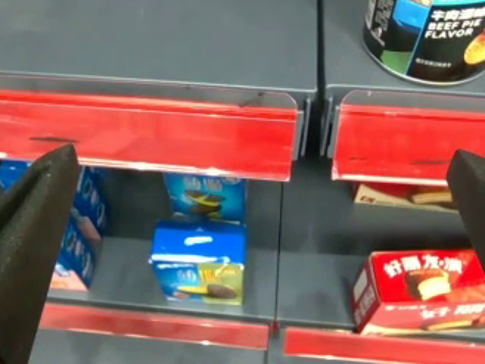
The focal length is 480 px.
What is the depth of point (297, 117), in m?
0.25
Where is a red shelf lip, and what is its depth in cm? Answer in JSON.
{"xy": [210, 332], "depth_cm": 60.6}
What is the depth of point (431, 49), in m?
0.23
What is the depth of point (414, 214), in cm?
65.8
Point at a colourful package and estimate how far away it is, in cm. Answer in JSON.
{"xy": [199, 249], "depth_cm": 50.6}
